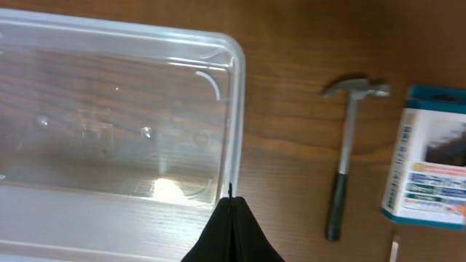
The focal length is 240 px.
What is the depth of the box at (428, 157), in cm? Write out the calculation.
Physical size ≈ 14.7 cm
Endpoints: (422, 225), (436, 87)
Apparent size = sqrt((436 - 422)^2 + (225 - 87)^2) = 139 px
Depth = focal length * physical size / apparent size = 240 * 14.7 / 139 = 25.4 cm
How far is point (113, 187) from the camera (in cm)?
27.6
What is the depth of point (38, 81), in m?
0.26
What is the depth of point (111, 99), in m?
0.26
